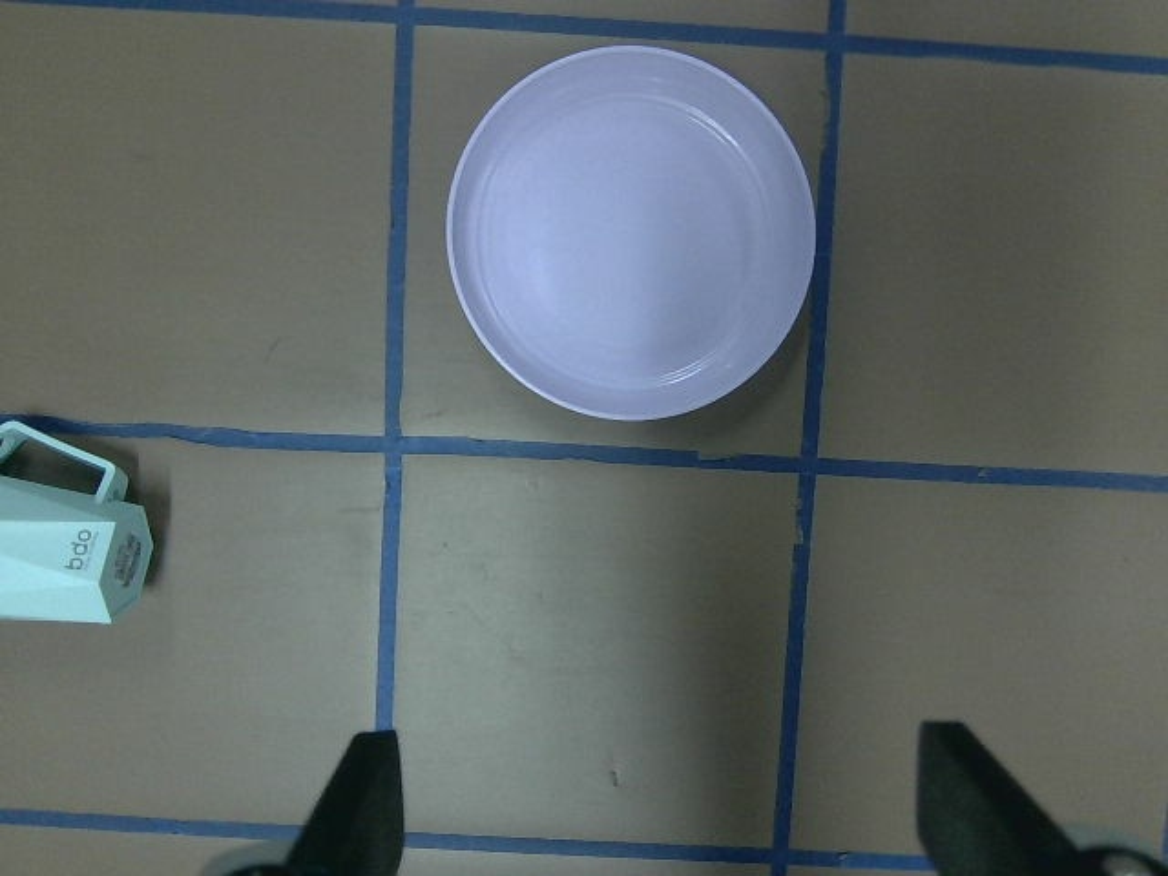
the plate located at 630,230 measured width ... 20.1 cm.
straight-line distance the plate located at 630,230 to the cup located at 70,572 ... 34.7 cm.
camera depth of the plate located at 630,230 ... 48.0 cm.
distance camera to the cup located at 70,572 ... 43.2 cm.
